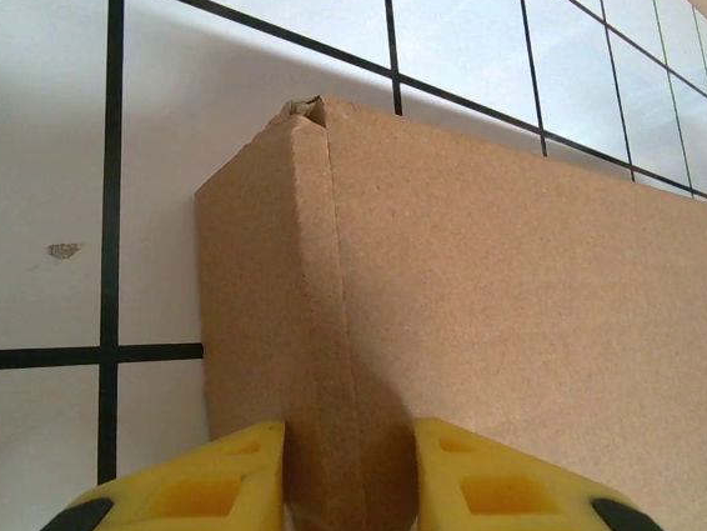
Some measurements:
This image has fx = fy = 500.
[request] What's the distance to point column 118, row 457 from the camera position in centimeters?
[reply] approx. 10.8 cm
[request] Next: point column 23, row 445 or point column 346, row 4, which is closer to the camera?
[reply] point column 23, row 445
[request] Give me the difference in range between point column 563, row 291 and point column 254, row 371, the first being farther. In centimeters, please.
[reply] approx. 3.5 cm
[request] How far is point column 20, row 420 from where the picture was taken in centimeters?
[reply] approx. 9.8 cm
